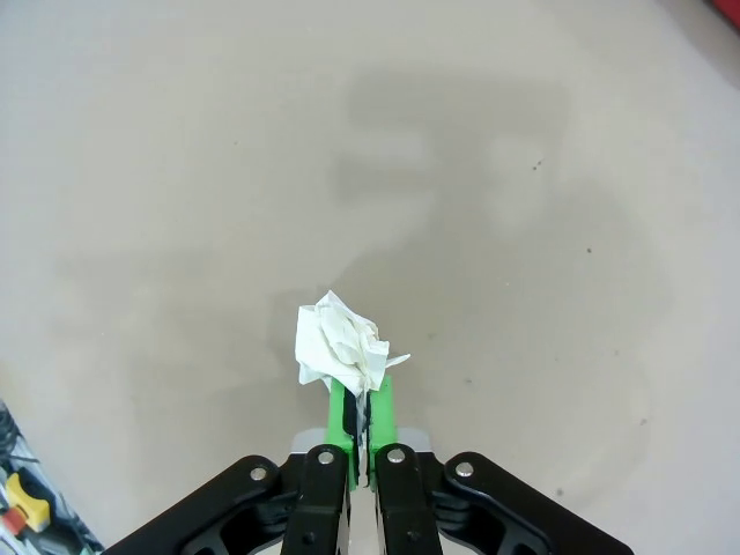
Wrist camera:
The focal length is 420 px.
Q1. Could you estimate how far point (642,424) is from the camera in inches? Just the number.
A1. 6.2

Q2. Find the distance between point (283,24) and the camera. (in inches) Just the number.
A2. 5.3

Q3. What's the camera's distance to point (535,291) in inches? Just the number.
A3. 5.9

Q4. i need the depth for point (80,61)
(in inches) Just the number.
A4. 5.9

